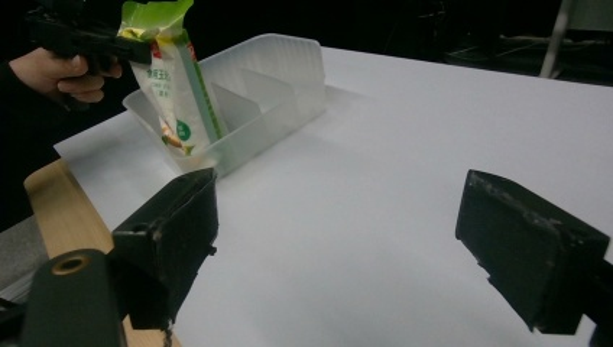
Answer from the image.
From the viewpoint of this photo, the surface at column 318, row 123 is 42.6 centimetres away.
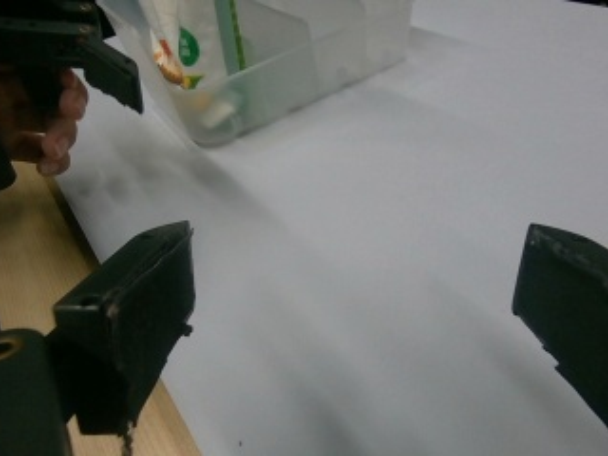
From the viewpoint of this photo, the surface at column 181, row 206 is 27.5 centimetres away.
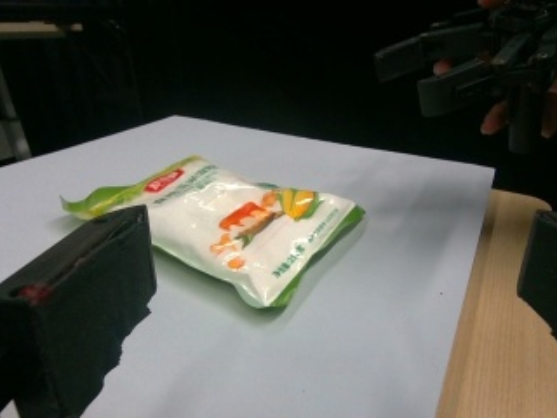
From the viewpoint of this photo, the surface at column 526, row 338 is 23.0 centimetres away.
